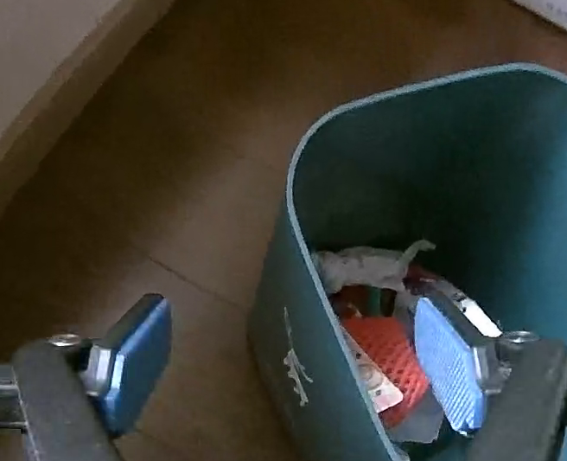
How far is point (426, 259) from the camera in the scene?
24.14 inches

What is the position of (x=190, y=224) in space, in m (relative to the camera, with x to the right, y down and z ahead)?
(-0.091, -0.005, 0.631)

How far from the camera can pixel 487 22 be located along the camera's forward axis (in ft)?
2.56

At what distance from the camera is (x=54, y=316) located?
577 millimetres

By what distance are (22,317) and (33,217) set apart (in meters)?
0.10

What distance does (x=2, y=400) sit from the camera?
0.299ft

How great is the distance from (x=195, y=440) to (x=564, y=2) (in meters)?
0.71

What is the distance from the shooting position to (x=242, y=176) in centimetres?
65.8

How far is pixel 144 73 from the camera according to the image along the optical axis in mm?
686

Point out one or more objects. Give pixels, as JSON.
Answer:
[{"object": "teal trash bin", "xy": [518, 165]}]

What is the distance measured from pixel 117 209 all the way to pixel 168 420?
0.21m

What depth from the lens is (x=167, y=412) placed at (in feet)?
1.84

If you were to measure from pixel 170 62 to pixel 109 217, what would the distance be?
0.19 m

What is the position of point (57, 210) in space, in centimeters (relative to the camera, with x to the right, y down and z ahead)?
(-22.4, -1.6, 61.5)

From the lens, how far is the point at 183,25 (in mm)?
717
